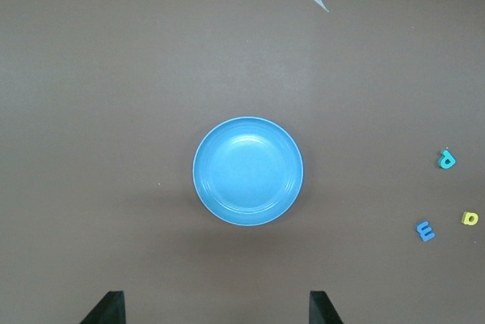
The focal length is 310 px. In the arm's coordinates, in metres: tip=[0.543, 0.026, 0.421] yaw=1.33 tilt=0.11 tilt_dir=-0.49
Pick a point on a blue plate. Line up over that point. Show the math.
Blue plate: pixel (248, 171)
Spot straight below the gripper: (238, 169)
Error right in the picture ≈ 0.019 m
Error up in the picture ≈ -0.005 m
Picture right, in the arm's axes = (cos(yaw), sin(yaw)) = (cos(1.33), sin(1.33)) = (0.238, 0.971)
Picture up, in the arm's axes = (-sin(yaw), cos(yaw)) = (-0.971, 0.238)
Move = error right × picture right + error up × picture up = 0.019 × (0.238, 0.971) + (-0.005) × (-0.971, 0.238) = (0.009, 0.017) m
New position = tip + move = (0.543, 0.026) + (0.009, 0.017) = (0.552, 0.043) m
Length of the move = √(0.009² + 0.017²) = 0.019 m
Already lined up (within 0.02 m)? 0.019 < 0.02, so yes
